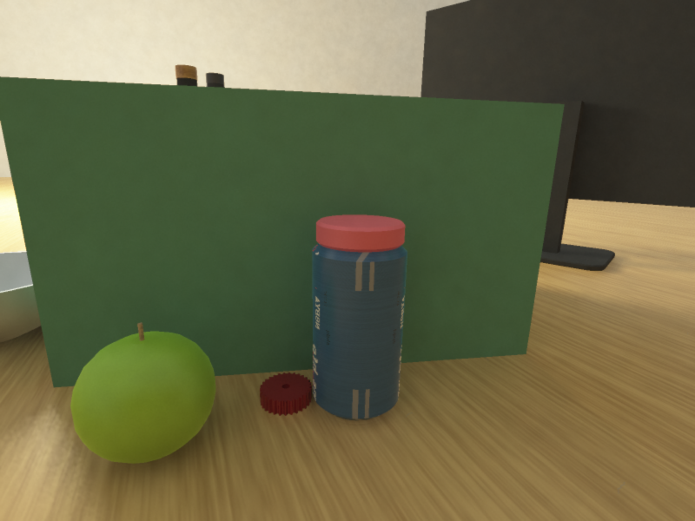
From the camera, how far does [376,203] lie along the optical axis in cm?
29.9

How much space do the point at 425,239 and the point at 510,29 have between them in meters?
0.64

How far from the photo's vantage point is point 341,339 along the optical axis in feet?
0.80

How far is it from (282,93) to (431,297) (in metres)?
0.20

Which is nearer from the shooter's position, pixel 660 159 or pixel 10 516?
pixel 10 516

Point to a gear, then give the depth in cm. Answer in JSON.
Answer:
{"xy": [286, 393], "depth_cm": 27.3}

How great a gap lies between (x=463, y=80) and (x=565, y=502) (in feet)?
2.62

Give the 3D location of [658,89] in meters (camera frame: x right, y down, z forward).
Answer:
(0.495, -0.273, 0.609)

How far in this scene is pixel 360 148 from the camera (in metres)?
0.29

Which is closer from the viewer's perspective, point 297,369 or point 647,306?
point 297,369

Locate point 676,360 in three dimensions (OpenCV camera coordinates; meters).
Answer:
(0.304, 0.093, 0.353)

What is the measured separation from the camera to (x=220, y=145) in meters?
0.27

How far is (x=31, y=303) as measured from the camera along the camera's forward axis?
0.34 metres

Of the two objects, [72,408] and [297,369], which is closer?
[72,408]

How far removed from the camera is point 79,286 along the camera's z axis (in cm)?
27.8

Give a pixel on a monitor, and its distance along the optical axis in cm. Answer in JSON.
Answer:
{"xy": [601, 88], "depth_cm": 65.5}

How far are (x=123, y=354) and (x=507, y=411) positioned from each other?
25.4cm

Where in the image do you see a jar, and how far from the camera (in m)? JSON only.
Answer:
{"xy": [358, 314], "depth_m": 0.237}

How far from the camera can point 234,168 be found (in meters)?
0.28

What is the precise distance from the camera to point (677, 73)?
1.939 ft
